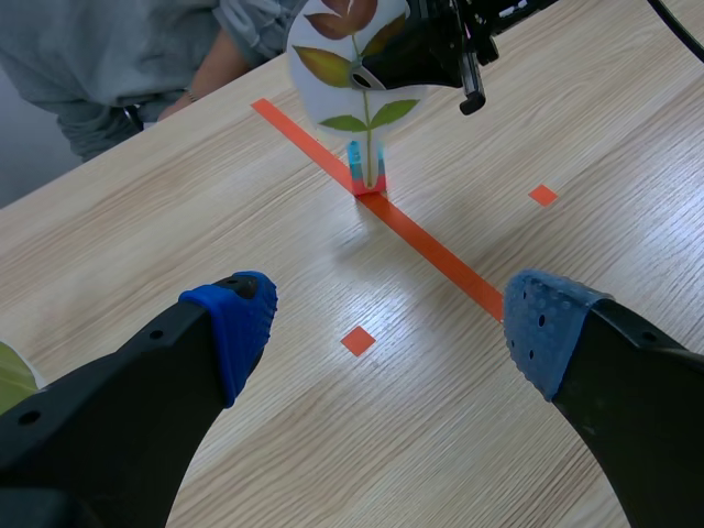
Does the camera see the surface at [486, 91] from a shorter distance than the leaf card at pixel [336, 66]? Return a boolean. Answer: false
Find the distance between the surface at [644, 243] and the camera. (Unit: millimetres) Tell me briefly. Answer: The distance between the lens and the surface at [644, 243] is 354 mm.
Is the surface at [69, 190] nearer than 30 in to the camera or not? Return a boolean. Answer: true
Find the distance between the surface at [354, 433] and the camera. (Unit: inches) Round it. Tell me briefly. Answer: Along the camera's viewing axis, the surface at [354, 433] is 12 in out.
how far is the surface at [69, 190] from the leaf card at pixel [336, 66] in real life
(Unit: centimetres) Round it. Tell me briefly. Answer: Straight-line distance, the leaf card at pixel [336, 66] to the surface at [69, 190]: 37 cm.
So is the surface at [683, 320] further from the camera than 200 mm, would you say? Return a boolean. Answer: true
